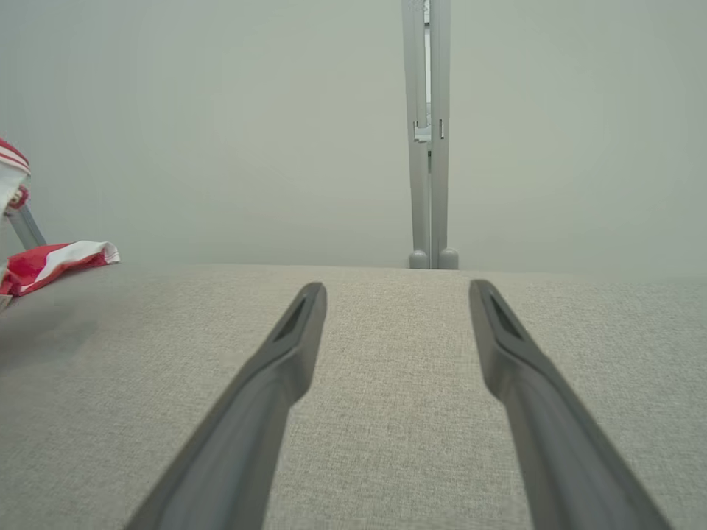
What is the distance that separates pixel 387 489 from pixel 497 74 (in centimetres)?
56.3

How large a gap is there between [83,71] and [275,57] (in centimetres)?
38.5

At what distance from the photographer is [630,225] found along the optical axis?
56.3 centimetres

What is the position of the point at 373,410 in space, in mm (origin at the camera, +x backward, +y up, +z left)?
(-248, -100, -14)

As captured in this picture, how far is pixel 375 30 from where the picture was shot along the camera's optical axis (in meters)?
0.544

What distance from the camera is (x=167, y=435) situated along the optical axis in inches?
9.84

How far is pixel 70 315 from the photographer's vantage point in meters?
0.417

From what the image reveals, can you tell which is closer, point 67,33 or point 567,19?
point 567,19

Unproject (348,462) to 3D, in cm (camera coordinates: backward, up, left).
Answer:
(-21.7, -11.9, 0.3)

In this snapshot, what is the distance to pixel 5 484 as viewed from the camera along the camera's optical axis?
0.230 metres

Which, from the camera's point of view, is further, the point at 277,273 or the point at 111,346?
the point at 277,273

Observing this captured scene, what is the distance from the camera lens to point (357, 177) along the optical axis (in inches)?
25.78

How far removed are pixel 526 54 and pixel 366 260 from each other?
43.5 cm

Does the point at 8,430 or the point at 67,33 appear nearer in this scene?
the point at 8,430

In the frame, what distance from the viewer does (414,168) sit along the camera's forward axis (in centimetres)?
61.5

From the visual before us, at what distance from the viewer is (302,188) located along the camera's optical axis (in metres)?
0.690

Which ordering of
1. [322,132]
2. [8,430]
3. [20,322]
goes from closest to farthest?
[8,430] → [20,322] → [322,132]

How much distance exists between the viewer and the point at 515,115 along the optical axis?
1.776 ft

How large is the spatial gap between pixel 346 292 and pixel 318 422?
17.0 cm

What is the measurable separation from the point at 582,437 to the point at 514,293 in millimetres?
328

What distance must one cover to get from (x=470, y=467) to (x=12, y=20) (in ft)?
3.344

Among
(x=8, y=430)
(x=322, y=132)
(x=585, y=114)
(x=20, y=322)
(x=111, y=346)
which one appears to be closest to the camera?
(x=8, y=430)

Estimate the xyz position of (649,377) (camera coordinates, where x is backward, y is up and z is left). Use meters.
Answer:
(-0.244, -0.083, -0.217)
